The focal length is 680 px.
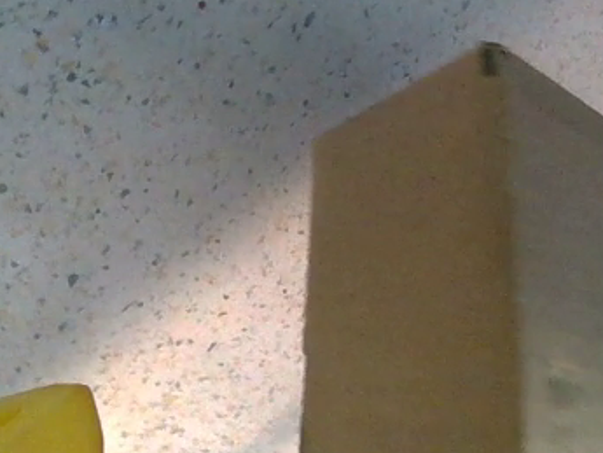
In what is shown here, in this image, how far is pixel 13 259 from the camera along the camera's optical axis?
0.607 feet

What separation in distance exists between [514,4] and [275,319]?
0.171 m

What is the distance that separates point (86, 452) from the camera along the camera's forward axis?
9.5cm

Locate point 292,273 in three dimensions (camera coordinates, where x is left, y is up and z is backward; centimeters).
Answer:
(0.3, -1.8, -27.3)

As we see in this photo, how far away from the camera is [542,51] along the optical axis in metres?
0.326

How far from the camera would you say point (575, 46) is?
0.349m

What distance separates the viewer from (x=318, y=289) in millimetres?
153

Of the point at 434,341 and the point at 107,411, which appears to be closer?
the point at 434,341

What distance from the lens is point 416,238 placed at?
13.2 centimetres

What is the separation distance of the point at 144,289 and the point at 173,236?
0.019 metres

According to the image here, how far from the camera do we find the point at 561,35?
1.090ft

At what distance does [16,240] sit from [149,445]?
0.114 metres

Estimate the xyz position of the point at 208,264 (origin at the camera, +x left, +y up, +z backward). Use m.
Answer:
(0.031, -0.013, -0.238)

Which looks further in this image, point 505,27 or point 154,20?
point 505,27

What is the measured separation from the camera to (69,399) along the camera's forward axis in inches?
3.52

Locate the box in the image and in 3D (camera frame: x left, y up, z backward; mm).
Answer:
(499, 350), at (-34, -21, -115)

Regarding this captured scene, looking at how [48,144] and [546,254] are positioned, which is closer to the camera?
[546,254]
